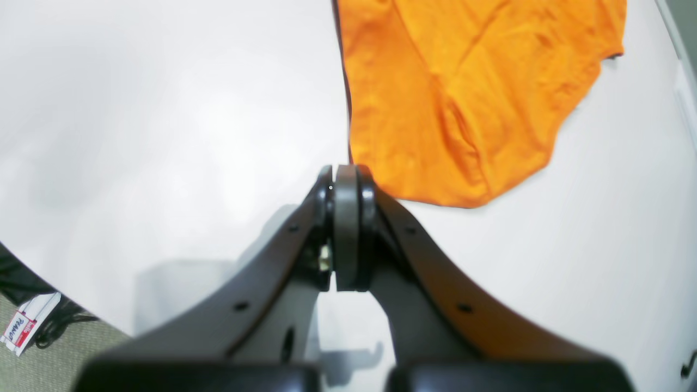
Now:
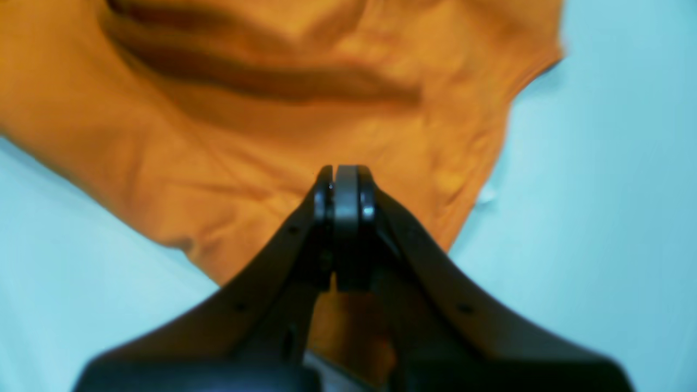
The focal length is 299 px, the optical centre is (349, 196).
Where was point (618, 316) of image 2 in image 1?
[585, 339]
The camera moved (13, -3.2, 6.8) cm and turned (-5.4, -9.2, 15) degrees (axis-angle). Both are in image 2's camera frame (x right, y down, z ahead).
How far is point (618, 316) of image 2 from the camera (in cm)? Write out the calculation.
In image 1: (585, 339)
Lens distortion: small
Corrected for the turn = (585, 339) rotated by (5.4, 9.2, -15) degrees = (696, 247)
Parallax in x = 696 - 618 = 78 px
Pixels from centre = 696 - 349 = 347 px
Depth = (focal length × move right - pixels from centre × move ahead) / parallax = (299 × 13 - 347 × 6.8) / 78 = (3887 - 2359.6) / 78 = 1527.4 / 78 = 19.6 cm
